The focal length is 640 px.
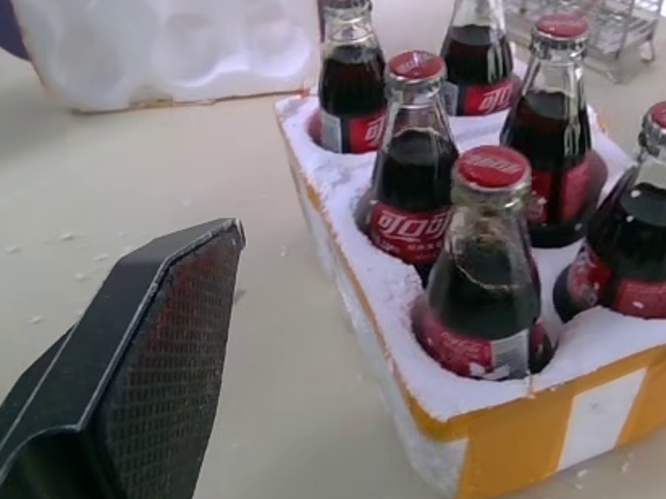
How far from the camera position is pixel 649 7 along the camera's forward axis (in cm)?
58.9

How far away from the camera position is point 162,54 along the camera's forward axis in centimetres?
56.1

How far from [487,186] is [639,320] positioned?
0.105 meters

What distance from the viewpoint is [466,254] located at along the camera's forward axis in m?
0.245

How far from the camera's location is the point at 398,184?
1.004 ft

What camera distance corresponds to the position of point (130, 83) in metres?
0.574

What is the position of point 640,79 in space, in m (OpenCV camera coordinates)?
(0.292, -0.161, 0.574)

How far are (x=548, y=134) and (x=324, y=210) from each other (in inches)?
4.94

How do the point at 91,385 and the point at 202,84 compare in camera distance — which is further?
the point at 202,84

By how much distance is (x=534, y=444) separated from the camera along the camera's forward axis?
0.282 m

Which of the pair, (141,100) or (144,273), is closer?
(144,273)

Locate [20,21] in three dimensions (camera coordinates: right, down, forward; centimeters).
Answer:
(-26.2, -19.1, 53.1)

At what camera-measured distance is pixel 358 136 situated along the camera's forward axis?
1.240ft

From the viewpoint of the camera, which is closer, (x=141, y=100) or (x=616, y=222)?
(x=616, y=222)

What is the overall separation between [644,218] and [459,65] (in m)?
0.171

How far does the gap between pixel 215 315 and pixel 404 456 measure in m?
0.269

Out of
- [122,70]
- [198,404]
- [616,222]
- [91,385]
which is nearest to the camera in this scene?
[91,385]

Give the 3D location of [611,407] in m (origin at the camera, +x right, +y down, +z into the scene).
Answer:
(0.126, 0.071, 0.284)

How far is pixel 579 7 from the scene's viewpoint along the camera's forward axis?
0.587 meters

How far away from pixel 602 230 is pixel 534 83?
84mm

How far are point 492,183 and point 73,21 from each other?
450mm

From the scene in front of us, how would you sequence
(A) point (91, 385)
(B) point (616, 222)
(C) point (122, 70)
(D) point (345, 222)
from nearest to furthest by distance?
(A) point (91, 385) → (B) point (616, 222) → (D) point (345, 222) → (C) point (122, 70)

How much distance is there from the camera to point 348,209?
34.8cm
